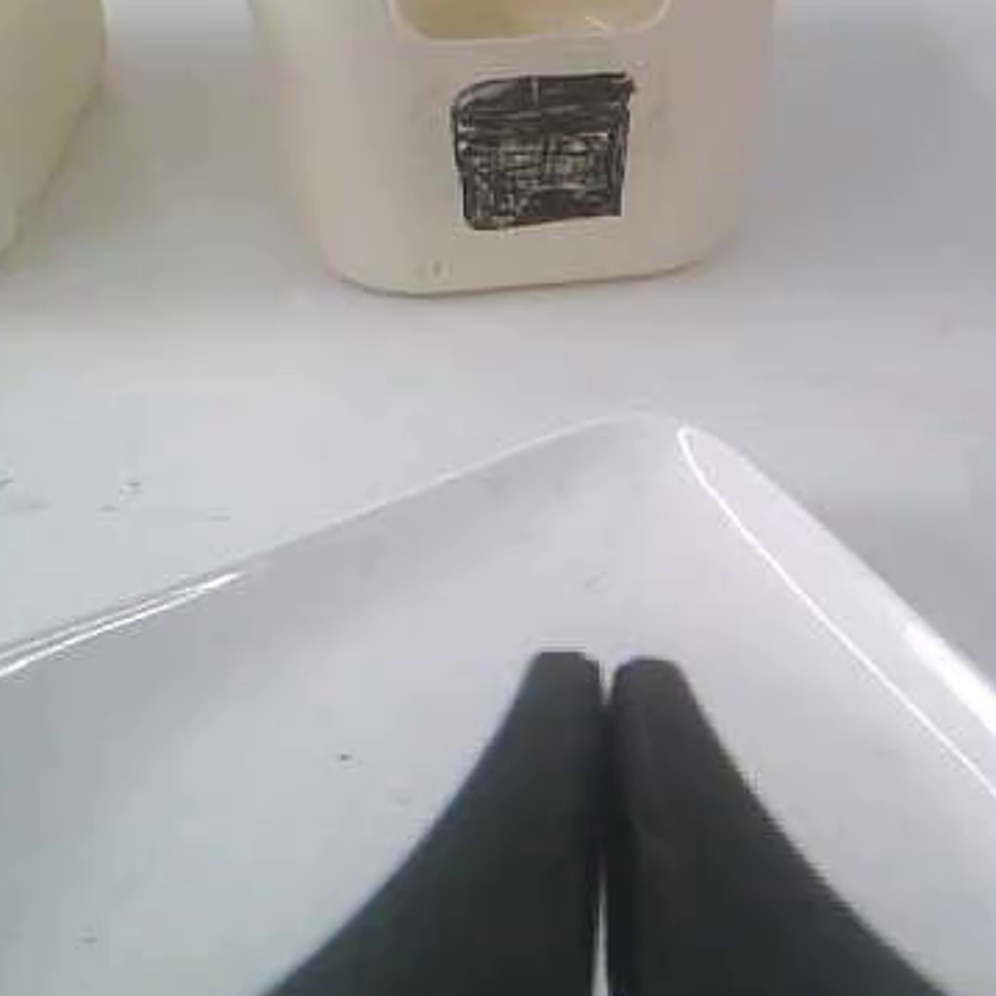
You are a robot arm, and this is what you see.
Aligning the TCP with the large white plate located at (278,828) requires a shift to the left.
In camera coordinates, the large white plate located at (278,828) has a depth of 30 cm.
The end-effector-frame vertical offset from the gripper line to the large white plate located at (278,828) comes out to 13 cm down.
